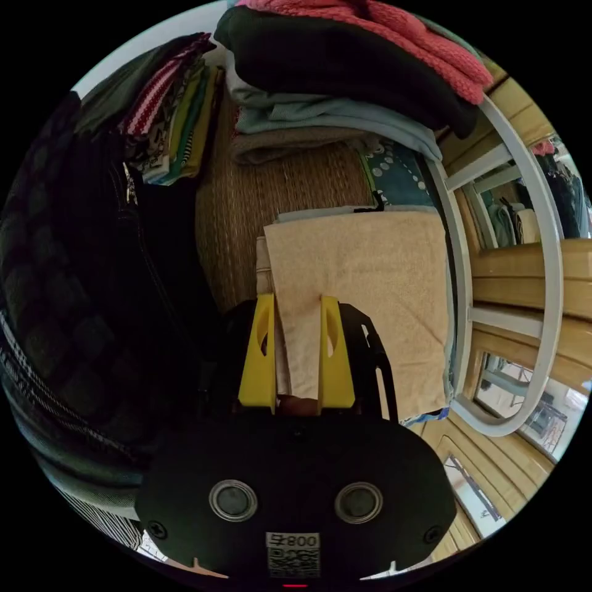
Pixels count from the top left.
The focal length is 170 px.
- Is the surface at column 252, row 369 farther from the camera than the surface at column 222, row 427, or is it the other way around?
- The surface at column 252, row 369.
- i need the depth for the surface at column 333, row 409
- Approximately 5.8 centimetres.
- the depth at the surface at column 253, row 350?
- Approximately 7.7 centimetres.
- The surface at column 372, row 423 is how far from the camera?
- Approximately 4.6 centimetres.
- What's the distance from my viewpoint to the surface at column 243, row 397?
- Approximately 5.9 centimetres.
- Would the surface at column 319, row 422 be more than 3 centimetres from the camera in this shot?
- Yep.
